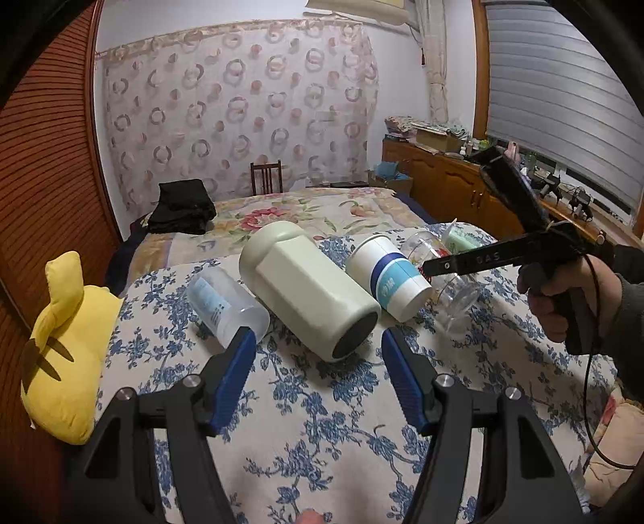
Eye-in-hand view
Prompt: Locate a chair and estimate the distance from the camera (inches).
Response: x=266, y=177, 74.0 inches

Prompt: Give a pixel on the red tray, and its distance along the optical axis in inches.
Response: I'd need a view that shows the red tray, and this one doesn't.

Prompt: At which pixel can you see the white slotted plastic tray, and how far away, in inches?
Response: There isn't a white slotted plastic tray in this view.

Prompt: How far away does point x=184, y=225 sit from the point where this was shot?
Response: 37.3 inches

Prompt: Point x=279, y=287 — depth?
Response: 8.3 inches

Prompt: Estimate how far from the lens the frosted plastic cup near x=226, y=302 is.
Response: 8.0 inches

Prompt: What distance separates the cream tumbler from the camera?
Response: 7.7 inches

